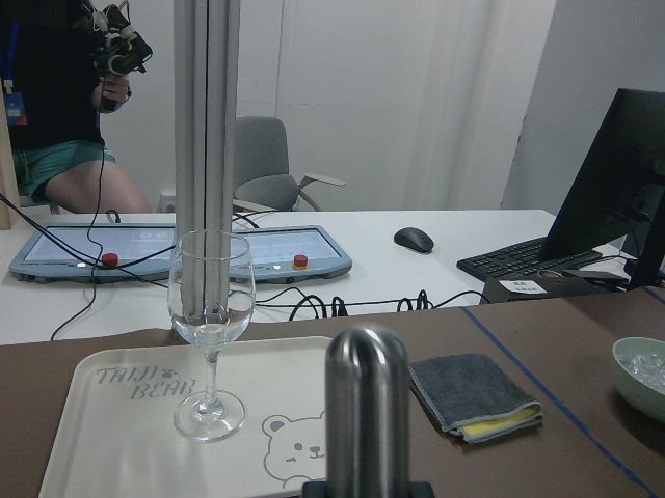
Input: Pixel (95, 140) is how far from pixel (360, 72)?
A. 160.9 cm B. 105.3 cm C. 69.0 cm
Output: A. 160.9 cm
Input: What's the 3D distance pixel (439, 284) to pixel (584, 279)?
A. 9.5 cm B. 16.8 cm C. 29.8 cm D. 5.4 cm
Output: C. 29.8 cm
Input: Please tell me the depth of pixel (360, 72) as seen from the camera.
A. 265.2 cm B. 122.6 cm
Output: A. 265.2 cm
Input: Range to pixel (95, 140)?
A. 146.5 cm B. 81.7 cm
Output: A. 146.5 cm
